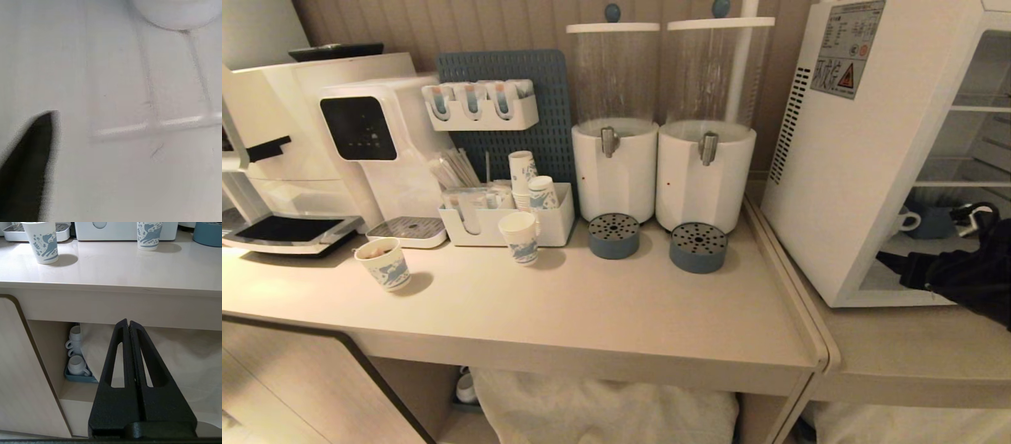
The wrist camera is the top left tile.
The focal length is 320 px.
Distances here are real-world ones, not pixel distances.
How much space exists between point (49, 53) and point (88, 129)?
6.2 centimetres

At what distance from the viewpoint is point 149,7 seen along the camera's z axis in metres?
0.197

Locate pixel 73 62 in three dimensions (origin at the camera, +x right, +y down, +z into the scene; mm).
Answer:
(-22, -29, 200)

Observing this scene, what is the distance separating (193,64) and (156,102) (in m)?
0.032

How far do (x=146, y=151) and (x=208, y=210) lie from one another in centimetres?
4.1

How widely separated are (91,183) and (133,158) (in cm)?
2.4

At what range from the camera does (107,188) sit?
156 mm

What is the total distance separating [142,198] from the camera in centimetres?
15.1

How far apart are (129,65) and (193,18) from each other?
46mm

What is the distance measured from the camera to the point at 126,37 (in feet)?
0.670

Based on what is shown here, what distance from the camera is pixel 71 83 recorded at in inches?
7.57

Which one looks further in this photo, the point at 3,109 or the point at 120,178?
the point at 3,109

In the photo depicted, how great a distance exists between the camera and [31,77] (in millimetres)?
200

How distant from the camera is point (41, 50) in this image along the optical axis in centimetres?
20.9

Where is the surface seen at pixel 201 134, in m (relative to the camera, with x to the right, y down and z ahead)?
(0.046, 0.012, 0.163)

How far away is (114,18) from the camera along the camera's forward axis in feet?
0.701

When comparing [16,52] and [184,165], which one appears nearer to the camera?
[184,165]

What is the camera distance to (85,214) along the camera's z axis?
0.152 m

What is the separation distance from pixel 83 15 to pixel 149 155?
0.110 metres

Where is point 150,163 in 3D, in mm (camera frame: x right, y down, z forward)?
(20, 26, 159)
